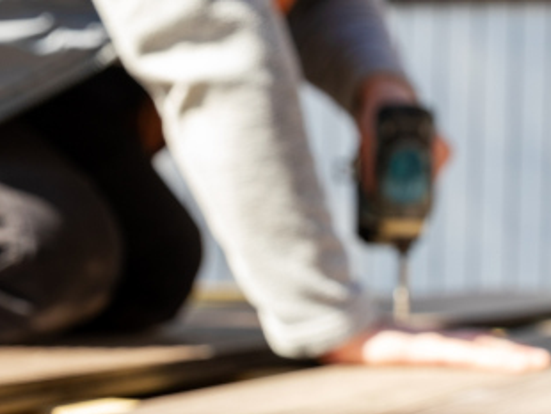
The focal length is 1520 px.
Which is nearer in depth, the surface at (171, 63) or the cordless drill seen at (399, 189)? The surface at (171, 63).
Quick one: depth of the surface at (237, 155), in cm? ~93.2 cm.
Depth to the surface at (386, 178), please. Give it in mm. ~1265 mm.
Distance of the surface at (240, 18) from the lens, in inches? ~36.1 in.
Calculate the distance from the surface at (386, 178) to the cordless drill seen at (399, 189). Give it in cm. ~2.8 cm.
